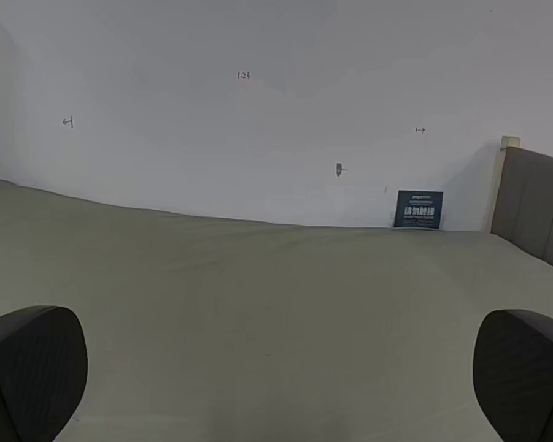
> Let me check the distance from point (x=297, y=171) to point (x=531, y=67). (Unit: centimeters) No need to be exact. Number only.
98
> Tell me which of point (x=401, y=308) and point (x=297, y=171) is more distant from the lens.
point (x=297, y=171)
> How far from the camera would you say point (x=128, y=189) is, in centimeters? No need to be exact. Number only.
116
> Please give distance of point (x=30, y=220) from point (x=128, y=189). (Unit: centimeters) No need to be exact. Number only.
37
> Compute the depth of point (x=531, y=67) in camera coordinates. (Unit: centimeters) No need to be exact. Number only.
99
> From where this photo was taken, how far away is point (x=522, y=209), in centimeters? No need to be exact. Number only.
92
